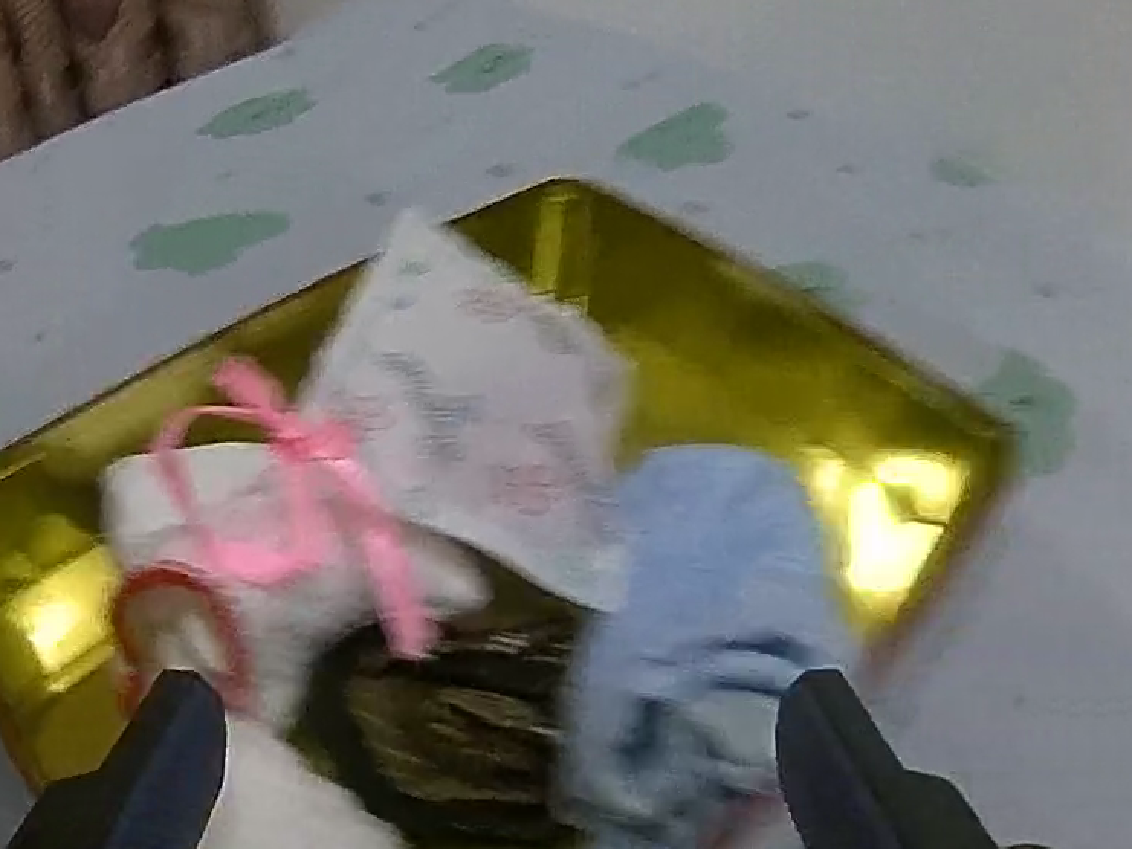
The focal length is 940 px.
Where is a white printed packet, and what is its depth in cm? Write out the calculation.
Pixel: (475, 390)
Edges: (338, 323), (612, 483)
Apparent span = sqrt((612 - 338)^2 + (483 - 323)^2) = 317 px
Actual span: about 7.7 cm
Depth = focal length * actual span / apparent span = 940 * 7.7 / 317 = 22.8 cm
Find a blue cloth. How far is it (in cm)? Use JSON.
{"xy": [679, 680], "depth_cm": 15.6}
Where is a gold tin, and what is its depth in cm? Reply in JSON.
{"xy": [730, 348], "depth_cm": 29.3}
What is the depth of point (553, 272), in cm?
32.2
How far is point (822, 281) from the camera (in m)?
0.350
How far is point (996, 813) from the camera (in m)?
0.197
